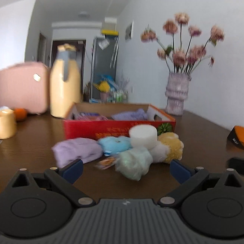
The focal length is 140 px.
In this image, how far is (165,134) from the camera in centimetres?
35.1

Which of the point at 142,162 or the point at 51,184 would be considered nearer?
the point at 51,184

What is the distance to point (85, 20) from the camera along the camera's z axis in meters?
3.45

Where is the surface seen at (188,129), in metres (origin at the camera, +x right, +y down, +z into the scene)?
(0.281, 0.030, 0.552)

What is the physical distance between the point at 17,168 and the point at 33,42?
3.31 m

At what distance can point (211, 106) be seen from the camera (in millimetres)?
719

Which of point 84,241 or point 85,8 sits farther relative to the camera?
point 85,8

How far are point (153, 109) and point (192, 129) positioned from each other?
0.20 metres

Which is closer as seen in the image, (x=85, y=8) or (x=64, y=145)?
(x=64, y=145)

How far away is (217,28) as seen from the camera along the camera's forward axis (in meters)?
0.44

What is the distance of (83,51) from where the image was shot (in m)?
4.23

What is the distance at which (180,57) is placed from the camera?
0.53m

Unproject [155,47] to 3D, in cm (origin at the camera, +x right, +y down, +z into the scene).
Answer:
(35.8, -82.0, 136.8)

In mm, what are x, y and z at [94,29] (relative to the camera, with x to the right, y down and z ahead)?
(-961, -3171, 3992)

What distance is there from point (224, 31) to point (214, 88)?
1.227 feet

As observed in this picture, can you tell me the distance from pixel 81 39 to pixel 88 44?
0.31 m

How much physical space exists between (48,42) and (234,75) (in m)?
4.69

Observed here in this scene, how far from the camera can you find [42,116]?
1.897 feet

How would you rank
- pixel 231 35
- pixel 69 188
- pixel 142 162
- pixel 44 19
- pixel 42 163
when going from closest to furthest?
pixel 69 188 → pixel 142 162 → pixel 42 163 → pixel 231 35 → pixel 44 19

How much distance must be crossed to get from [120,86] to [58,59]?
2.27 m

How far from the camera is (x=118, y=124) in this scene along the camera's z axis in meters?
0.37

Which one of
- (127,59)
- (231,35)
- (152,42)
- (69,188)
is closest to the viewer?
(69,188)

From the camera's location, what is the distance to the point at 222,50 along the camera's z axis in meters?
0.57
